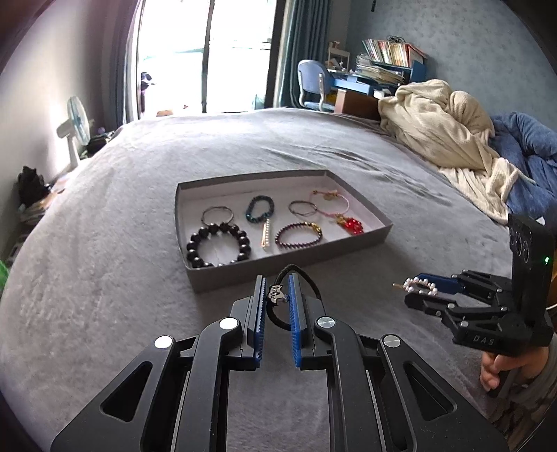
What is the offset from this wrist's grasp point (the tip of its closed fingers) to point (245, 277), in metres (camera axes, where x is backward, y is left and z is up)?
(-0.089, 0.035, -0.016)

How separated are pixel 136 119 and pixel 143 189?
2.406 metres

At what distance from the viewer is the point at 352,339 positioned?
0.221 ft

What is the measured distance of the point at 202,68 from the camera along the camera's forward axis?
1.896 m

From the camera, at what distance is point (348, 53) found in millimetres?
1784

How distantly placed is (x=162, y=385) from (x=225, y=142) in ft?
2.072

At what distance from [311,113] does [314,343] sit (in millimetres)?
1174

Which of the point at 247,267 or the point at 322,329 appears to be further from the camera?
the point at 247,267

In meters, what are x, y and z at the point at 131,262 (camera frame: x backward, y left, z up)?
(-0.219, 0.183, -0.041)

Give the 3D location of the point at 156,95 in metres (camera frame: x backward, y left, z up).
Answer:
(-2.106, 1.638, 1.801)

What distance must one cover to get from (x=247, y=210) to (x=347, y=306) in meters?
0.201

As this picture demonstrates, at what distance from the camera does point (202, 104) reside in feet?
7.219

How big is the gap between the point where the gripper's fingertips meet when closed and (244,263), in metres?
0.080

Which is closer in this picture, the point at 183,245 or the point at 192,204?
the point at 183,245

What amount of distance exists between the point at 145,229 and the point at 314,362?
294mm

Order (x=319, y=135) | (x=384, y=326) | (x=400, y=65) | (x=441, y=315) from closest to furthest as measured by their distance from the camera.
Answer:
(x=441, y=315)
(x=384, y=326)
(x=319, y=135)
(x=400, y=65)

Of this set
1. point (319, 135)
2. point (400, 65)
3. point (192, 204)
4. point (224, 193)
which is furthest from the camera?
point (400, 65)

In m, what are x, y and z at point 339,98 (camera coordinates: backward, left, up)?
(-1.118, -0.379, 0.818)

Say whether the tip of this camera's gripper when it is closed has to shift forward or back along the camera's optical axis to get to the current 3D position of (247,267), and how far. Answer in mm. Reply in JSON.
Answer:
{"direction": "forward", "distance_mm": 79}

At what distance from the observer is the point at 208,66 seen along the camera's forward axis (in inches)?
75.56

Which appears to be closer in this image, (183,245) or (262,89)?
(183,245)

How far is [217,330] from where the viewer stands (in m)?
0.073

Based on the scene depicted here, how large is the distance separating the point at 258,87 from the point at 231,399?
9.338ft

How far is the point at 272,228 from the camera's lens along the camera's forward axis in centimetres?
30.9

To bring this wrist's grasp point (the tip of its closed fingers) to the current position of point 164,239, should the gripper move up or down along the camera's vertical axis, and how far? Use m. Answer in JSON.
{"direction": "up", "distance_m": 0.022}

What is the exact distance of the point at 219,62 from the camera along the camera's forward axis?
1941 mm

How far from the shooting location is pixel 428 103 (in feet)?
2.501
